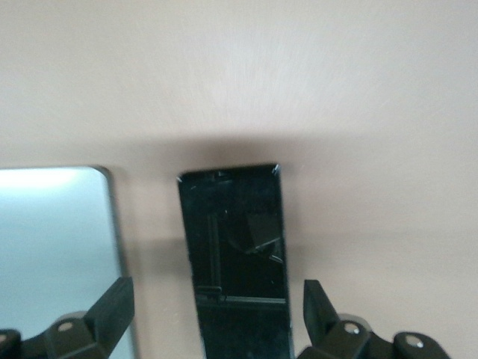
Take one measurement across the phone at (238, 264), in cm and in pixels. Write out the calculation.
Real size ≈ 6.8 cm
Edge pixels: (191, 268), (285, 261)
Apparent size = √((285 − 191)² + (268 − 261)²) = 94 px
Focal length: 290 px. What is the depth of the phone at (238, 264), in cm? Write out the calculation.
Depth = focal length × real size ÷ apparent size = 290 × 6.8 ÷ 94 = 21.0 cm
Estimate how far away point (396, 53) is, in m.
0.19
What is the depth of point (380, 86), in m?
0.19
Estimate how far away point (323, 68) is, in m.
0.19
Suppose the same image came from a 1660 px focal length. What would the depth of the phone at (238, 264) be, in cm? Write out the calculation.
Depth = focal length × real size ÷ apparent size = 1660 × 6.8 ÷ 94 = 120.1 cm
